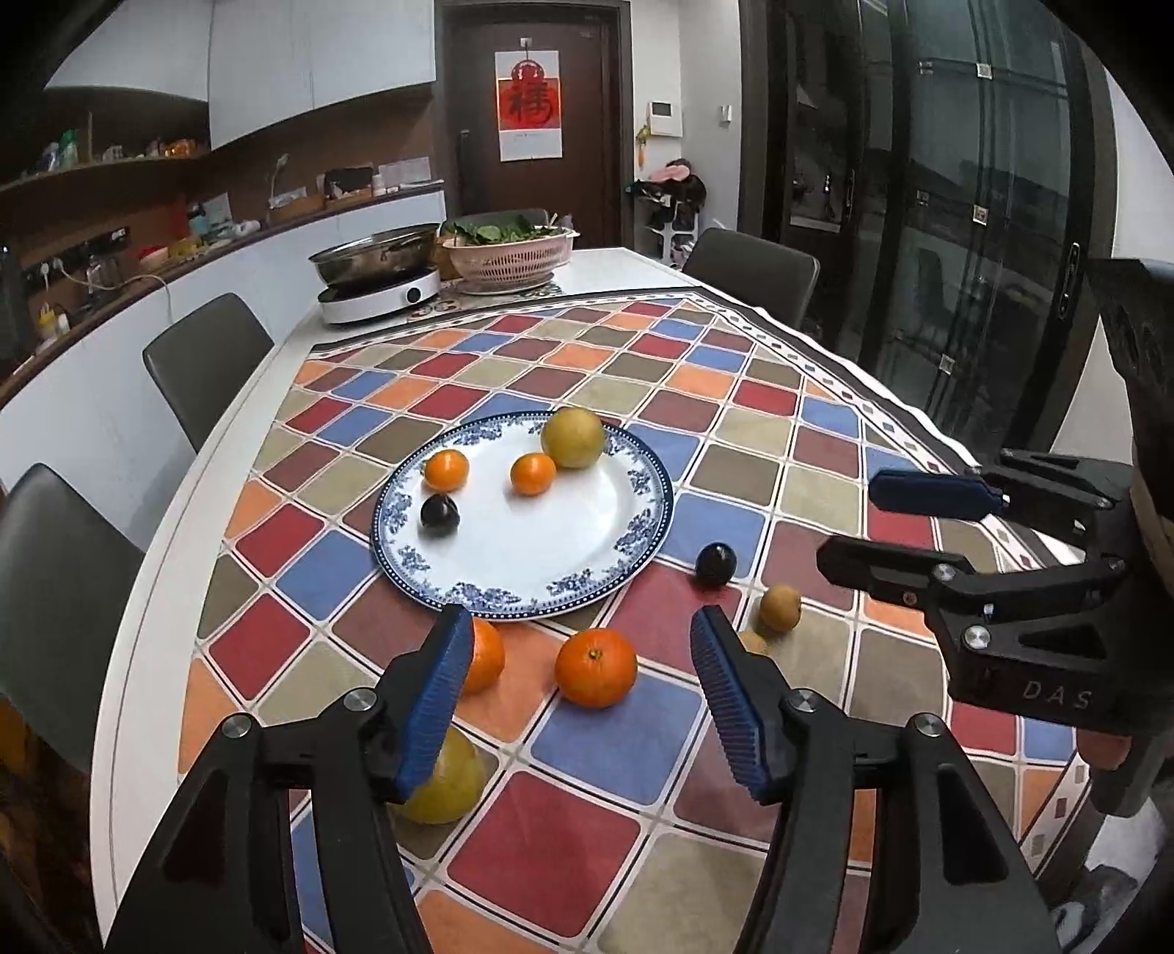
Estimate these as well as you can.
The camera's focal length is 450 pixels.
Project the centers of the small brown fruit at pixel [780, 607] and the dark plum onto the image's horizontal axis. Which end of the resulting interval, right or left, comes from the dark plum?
left
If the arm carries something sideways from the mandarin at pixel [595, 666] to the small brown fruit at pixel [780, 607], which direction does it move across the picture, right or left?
right
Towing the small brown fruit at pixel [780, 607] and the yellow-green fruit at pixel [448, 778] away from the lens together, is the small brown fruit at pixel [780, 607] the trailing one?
no
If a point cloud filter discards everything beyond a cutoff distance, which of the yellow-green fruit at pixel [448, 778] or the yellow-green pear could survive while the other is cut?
the yellow-green fruit
